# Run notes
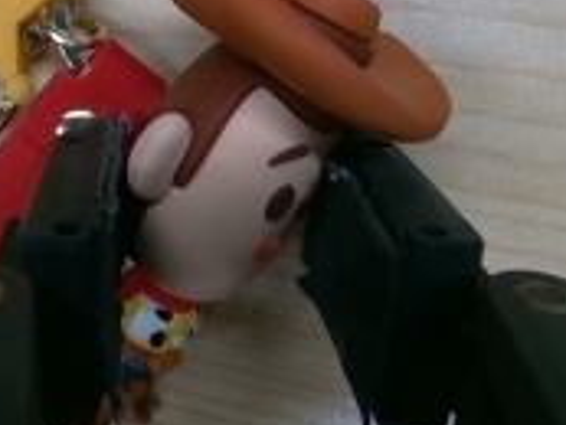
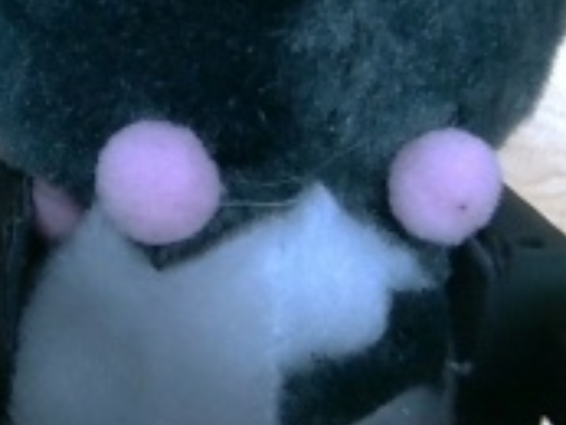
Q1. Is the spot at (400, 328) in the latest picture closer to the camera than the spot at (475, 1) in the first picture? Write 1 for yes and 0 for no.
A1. 1

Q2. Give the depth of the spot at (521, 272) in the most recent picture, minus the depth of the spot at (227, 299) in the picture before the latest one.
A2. -3.4 cm

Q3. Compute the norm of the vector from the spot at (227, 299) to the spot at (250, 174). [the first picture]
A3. Approx. 4.0 cm

